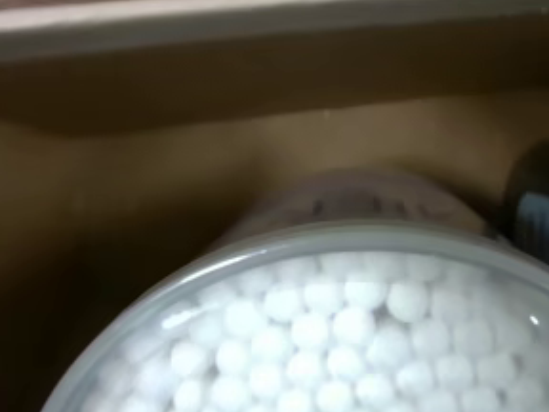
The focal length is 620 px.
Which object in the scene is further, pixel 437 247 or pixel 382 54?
pixel 382 54

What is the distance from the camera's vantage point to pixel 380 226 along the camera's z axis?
0.06 metres

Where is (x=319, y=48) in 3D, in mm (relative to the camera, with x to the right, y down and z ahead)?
(8, -25, 101)

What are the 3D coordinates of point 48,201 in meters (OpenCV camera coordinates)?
(-0.054, -0.001, 0.161)

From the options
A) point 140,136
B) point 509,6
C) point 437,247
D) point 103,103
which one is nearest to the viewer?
point 437,247

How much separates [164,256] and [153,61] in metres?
0.09

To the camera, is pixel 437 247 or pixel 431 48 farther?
pixel 431 48

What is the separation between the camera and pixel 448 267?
2.54 inches

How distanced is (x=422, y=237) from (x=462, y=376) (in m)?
0.02

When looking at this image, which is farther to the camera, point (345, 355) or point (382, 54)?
point (382, 54)

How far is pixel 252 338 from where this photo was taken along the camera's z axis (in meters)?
0.07

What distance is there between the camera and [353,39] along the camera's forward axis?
0.10 m

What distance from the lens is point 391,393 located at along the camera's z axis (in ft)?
0.22

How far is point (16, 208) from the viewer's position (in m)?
0.14

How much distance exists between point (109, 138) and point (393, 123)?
3.13 inches

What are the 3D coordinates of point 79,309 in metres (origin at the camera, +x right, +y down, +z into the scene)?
(-0.050, 0.028, 0.171)

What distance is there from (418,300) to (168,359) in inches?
1.11

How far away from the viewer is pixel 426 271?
0.213 feet

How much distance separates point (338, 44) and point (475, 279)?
4.9cm

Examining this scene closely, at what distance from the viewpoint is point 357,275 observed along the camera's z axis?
6.6 centimetres

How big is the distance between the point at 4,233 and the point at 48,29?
66 mm

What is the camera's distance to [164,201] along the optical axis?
181mm

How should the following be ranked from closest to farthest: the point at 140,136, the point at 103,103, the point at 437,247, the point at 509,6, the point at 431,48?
the point at 437,247 → the point at 509,6 → the point at 431,48 → the point at 103,103 → the point at 140,136
